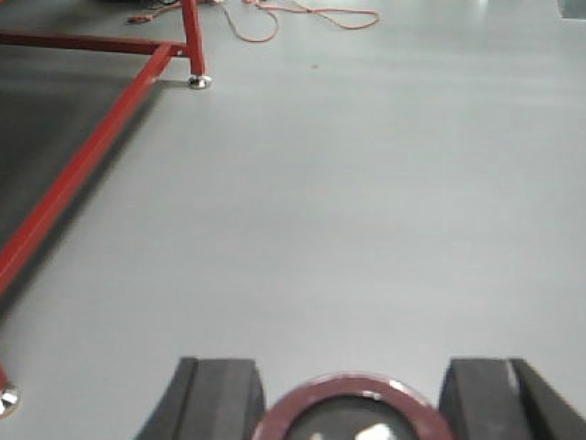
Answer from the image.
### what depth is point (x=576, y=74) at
Roughly 2.38 meters.

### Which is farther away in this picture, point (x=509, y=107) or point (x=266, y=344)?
The farther one is point (x=509, y=107).

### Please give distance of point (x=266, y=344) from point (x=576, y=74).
I'd say 1.57 meters.

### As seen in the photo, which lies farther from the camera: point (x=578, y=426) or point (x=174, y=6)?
My answer is point (x=174, y=6).

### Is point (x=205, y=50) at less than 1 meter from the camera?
no

